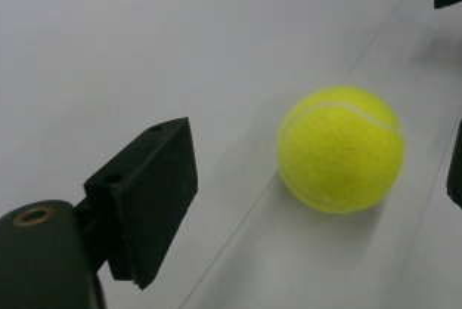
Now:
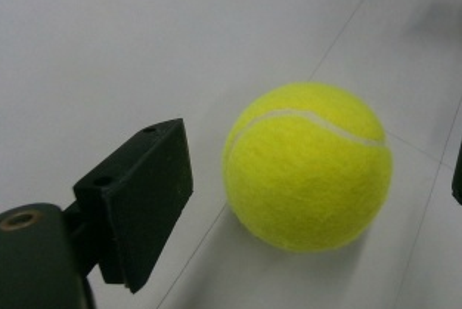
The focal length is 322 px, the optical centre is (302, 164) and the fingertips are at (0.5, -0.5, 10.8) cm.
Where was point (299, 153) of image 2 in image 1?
[340, 129]
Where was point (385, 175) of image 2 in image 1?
[399, 152]
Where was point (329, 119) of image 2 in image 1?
[361, 108]
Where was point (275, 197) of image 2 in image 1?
[321, 160]
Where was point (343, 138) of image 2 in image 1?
[370, 122]
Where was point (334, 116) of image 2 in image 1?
[364, 106]
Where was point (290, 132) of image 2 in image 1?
[333, 115]
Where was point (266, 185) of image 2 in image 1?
[315, 152]
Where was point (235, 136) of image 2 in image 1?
[289, 122]
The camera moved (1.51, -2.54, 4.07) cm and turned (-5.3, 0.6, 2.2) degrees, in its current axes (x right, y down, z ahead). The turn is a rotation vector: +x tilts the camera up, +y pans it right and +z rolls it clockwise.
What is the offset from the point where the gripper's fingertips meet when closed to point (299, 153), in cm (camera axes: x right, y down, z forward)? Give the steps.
Match in image 1: (340, 129)
Lens distortion: small
Without the rotation = (340, 129) rotated by (5.3, -0.6, -2.2) degrees = (335, 97)
Shift in y = 97 − 153 = -56 px
Pixels from centre = 97 − 164 = -67 px
Depth = (focal length × move down − pixels from centre × move ahead) ÷ shift = (322 × (-2.54) − (-67) × 4.07) ÷ (-56) = (-817.88 − (-272.69)) ÷ (-56) = -545.19 ÷ (-56) = 9.7 cm
Right of the camera = (x − centre x) × depth ÷ focal length = (299 − 302) × 9.7 ÷ 322 = -0.1 cm
Down from the camera = (y − centre y) × depth ÷ focal length = (153 − 164) × 9.7 ÷ 322 = -0.3 cm
From the fingertips = (right, down, depth) − fingertips = (-0.1, -0.3, 9.7) − (0.5, -0.5, 10.8) = (-0.6, 0.2, -1.1) cm
Is that point where the fingertips would close? yes
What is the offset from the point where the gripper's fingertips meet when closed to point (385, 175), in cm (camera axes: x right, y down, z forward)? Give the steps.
Match in image 1: (399, 152)
Lens distortion: small
Without the rotation = (399, 152) rotated by (5.3, -0.6, -2.2) degrees = (395, 118)
Shift in y = 118 − 175 = -57 px
Pixels from centre = 118 − 164 = -46 px
Depth = (focal length × move down − pixels from centre × move ahead) ÷ shift = (322 × (-2.54) − (-46) × 4.07) ÷ (-57) = (-817.88 − (-187.22)) ÷ (-57) = -630.66 ÷ (-57) = 11.1 cm
Right of the camera = (x − centre x) × depth ÷ focal length = (385 − 302) × 11.1 ÷ 322 = 2.9 cm
Down from the camera = (y − centre y) × depth ÷ focal length = (175 − 164) × 11.1 ÷ 322 = 0.4 cm
From the fingertips = (right, down, depth) − fingertips = (2.9, 0.4, 11.1) − (0.5, -0.5, 10.8) = (2.4, 0.9, 0.3) cm
Is that point where the fingertips would close? maybe
